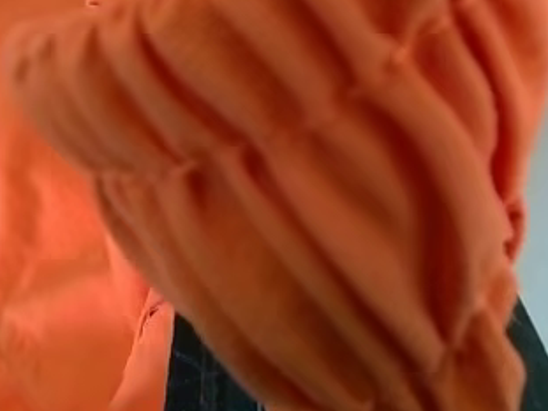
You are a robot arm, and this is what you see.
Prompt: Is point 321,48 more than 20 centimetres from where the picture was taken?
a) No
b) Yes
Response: a

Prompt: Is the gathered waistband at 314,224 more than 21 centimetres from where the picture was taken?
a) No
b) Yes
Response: a

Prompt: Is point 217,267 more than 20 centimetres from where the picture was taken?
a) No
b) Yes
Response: a

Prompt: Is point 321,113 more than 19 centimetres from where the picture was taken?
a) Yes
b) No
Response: b

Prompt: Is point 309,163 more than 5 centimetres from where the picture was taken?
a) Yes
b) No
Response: a

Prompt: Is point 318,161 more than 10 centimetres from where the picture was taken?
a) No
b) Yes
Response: a

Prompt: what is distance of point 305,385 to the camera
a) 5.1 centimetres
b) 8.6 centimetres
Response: b

